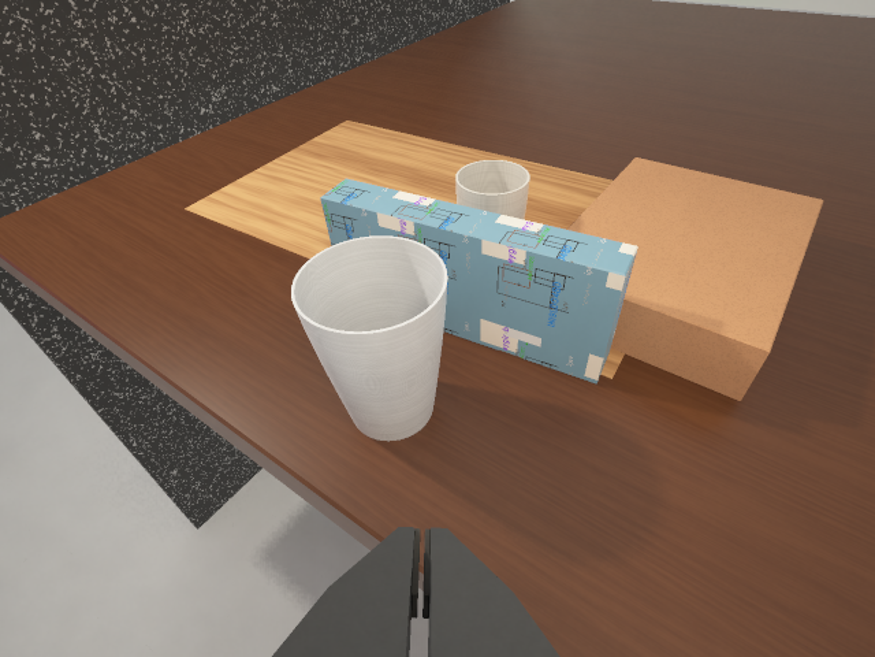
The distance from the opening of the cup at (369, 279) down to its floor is 9.0 centimeters.
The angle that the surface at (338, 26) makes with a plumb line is 0°.
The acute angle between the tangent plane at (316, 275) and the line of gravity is 4°.
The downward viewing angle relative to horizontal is 44°.
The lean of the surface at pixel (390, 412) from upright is 8°.
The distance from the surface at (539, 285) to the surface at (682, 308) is 8.4 centimeters.
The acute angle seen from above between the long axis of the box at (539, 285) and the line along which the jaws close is 28°.
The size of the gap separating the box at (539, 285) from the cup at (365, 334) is 3.3 centimeters.
